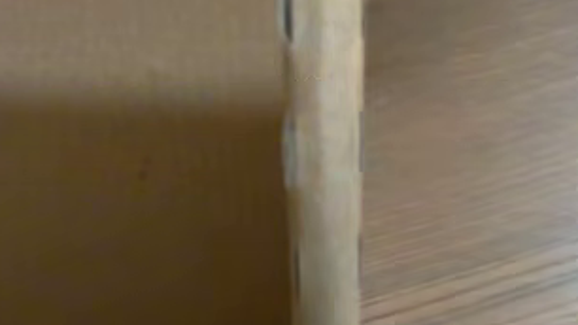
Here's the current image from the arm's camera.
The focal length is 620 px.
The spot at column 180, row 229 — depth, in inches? approximately 6.2in
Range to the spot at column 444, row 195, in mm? approximately 232mm
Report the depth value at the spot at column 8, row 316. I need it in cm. approximately 16.7cm
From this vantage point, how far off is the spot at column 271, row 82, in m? approximately 0.146m
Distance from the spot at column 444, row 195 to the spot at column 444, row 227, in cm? approximately 1.3cm
